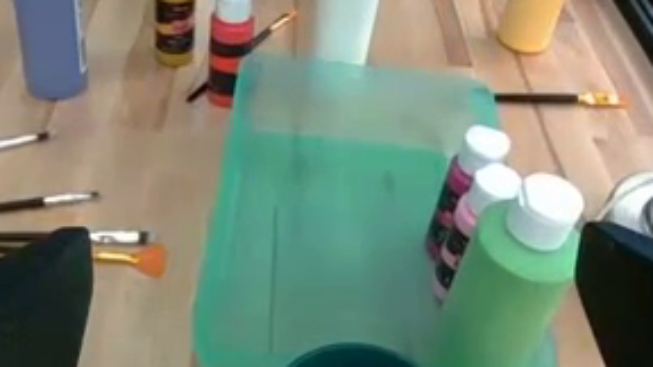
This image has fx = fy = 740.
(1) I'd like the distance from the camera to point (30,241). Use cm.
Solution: 46.2 cm
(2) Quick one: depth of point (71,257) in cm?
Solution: 9.5 cm
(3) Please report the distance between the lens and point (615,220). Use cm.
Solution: 51.1 cm
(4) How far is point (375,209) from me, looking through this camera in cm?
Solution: 53.3 cm
